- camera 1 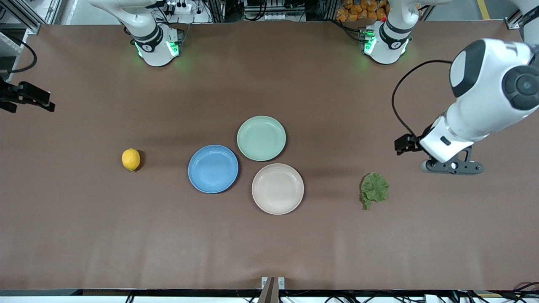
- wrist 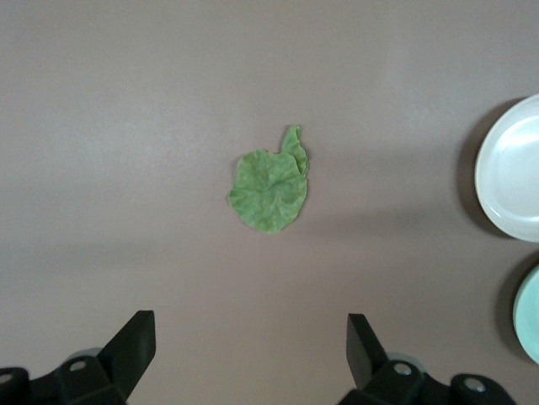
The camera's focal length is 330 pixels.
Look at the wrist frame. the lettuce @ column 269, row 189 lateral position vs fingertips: Right 0.3in.
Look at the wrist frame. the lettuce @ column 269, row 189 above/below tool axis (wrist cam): Up 2.4in.
